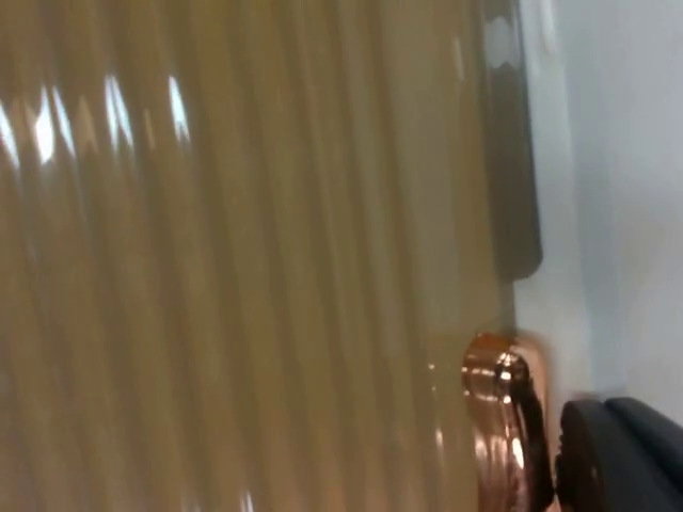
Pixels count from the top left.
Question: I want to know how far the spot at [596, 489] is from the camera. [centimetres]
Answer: 9.7

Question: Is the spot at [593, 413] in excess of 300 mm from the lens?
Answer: no

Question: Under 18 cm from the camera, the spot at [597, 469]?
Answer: yes

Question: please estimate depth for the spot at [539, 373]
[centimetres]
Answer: 12.4

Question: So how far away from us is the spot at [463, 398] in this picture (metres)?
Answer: 0.128

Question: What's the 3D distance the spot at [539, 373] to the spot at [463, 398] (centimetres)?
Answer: 1.5

